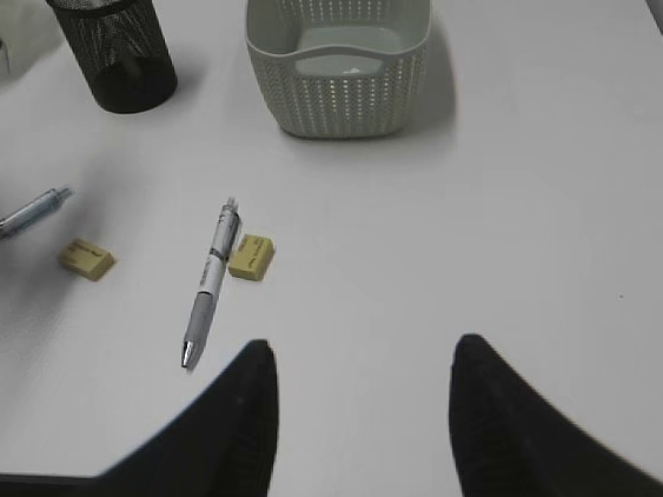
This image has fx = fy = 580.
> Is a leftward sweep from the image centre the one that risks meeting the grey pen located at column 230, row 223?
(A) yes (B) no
A
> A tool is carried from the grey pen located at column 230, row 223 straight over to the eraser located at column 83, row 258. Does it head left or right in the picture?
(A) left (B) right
A
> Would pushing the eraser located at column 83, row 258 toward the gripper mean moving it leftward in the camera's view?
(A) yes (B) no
B
